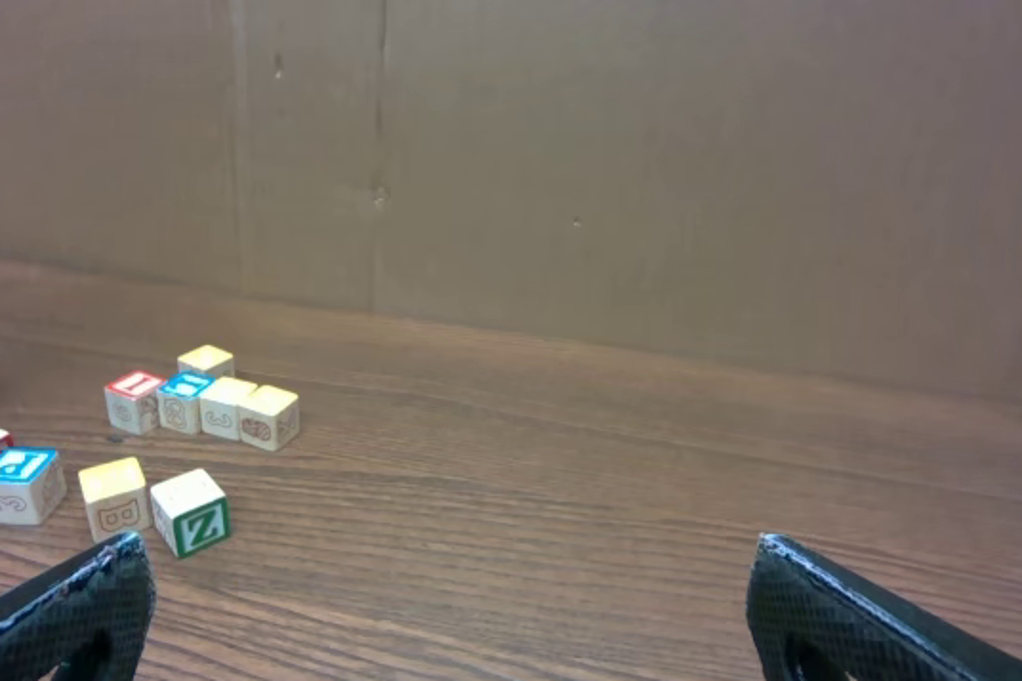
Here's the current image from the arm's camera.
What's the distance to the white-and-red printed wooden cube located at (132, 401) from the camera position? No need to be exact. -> Looks like 42 centimetres.
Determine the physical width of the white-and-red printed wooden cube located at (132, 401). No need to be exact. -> Just about 3 centimetres.
